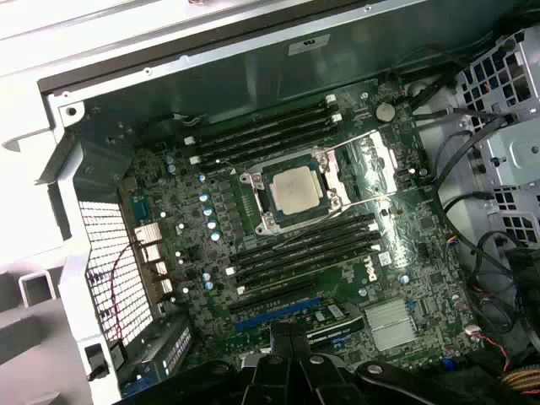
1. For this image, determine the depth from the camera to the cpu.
Approx. 356 mm.
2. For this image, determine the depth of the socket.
Approx. 358 mm.
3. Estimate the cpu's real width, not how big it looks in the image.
Approx. 47 mm.
